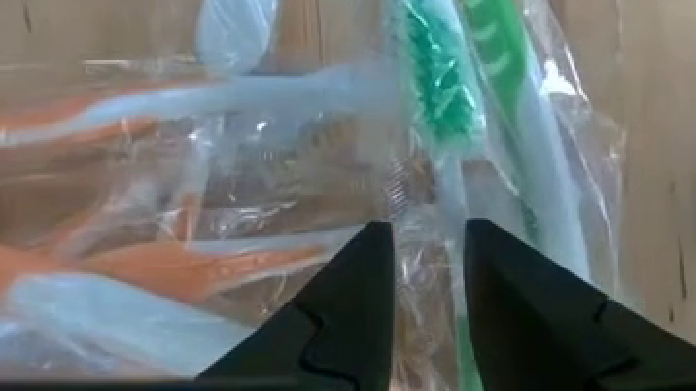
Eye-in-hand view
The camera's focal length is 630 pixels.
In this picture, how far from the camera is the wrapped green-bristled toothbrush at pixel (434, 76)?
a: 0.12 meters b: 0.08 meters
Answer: a
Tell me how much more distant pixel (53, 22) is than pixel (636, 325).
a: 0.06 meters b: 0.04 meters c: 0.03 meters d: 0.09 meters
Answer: a
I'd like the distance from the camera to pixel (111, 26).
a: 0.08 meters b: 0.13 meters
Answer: b
